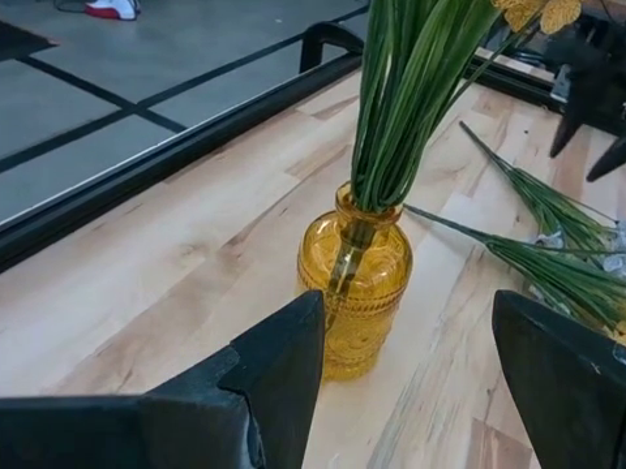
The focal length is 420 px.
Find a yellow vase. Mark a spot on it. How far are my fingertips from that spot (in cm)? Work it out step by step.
Where the fingertips would meet: at (409, 312), depth ~ 11.0 cm
Yellow vase: at (356, 253), depth ~ 21.7 cm
Ahead = object depth - fingertip depth = 21.7 - 11.0 = 10.7 cm
Right of the fingertips ~ -1.7 cm
Down from the fingertips ~ -1.1 cm
Distance = sqrt(ahead**2 + right**2 + down**2) = sqrt(10.7**2 + (-1.7)**2 + (-1.1)**2) = 10.9 cm
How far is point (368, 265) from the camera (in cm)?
21.8
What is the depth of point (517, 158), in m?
0.542
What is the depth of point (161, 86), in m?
2.156
